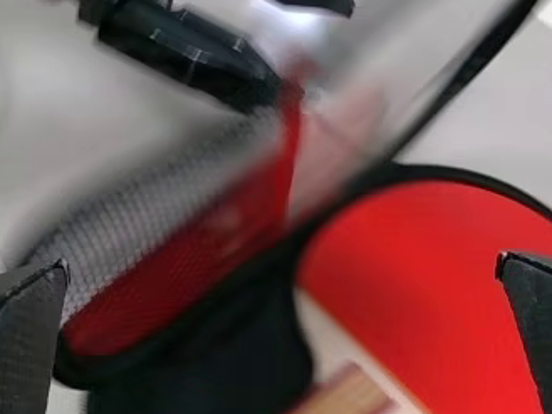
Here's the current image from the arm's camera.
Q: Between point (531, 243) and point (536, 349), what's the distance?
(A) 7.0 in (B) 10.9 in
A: B
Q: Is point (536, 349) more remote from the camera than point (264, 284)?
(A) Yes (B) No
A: B
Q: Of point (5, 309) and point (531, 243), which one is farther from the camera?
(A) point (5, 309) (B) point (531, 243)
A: B
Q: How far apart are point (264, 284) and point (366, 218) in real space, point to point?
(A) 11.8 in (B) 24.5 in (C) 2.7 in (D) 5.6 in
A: C
